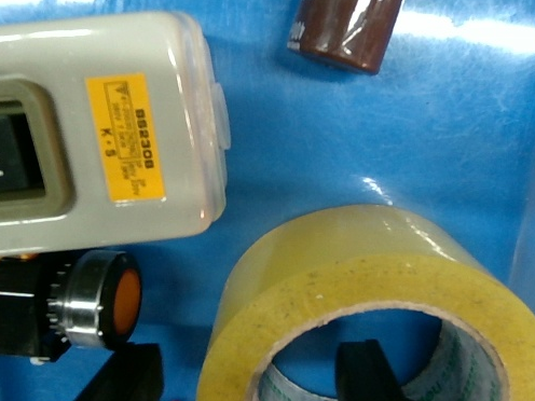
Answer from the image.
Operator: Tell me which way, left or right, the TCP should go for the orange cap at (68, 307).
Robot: I'd say left.
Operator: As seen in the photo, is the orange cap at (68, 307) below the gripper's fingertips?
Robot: No.
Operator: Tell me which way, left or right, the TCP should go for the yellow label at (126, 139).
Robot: I'd say left.
